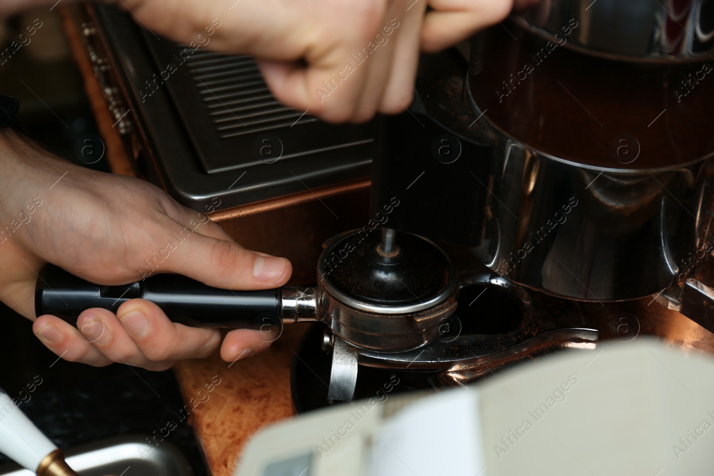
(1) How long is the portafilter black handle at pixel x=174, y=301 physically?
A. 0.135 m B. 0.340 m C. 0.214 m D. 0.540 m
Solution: A
